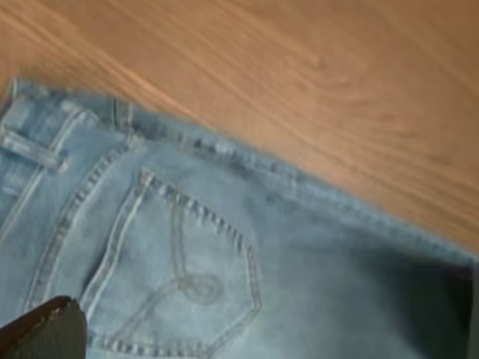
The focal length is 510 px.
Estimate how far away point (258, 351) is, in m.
0.454
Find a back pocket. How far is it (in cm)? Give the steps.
Pixel: (172, 297)
Edges: (137, 355), (214, 212)
Size in the image = √((214 - 137)² + (355 - 212)²) = 162 px
Real size ≈ 12.9 cm
Depth = focal length · real size / size in the image = 510 · 12.9 / 162 = 40.6 cm
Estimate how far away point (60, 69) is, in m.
0.419
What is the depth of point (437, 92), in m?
0.568
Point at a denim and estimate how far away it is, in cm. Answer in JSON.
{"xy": [283, 308], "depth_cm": 46.8}
